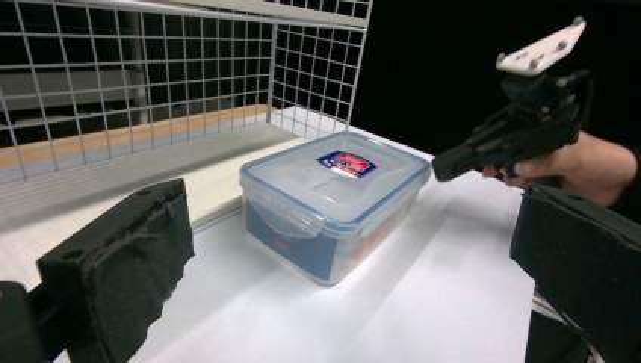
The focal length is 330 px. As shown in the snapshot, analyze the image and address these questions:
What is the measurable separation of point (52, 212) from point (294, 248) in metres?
0.209

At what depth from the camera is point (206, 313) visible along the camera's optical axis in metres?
0.231

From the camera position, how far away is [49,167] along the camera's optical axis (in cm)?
35.3

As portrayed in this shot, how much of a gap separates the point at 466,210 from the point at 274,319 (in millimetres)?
298

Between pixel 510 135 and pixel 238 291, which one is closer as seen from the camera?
pixel 238 291

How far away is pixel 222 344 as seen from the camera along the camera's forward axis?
21.3cm

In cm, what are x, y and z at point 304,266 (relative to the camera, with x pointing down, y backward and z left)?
(7.1, -27.4, 1.3)

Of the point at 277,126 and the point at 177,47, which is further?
the point at 277,126

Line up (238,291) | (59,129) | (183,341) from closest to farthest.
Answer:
1. (183,341)
2. (238,291)
3. (59,129)

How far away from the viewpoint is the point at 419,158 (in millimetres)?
375

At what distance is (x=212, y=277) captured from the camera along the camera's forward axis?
0.858 feet

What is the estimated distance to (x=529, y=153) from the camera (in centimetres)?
30.1

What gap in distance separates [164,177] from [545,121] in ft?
1.252

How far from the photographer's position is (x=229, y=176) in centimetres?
37.9

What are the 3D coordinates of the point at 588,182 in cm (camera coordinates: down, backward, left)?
(0.0, -33.8, -27.9)

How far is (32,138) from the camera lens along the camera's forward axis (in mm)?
412

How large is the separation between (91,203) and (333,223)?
226 mm

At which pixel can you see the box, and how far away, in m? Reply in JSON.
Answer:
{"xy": [333, 200], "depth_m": 0.261}
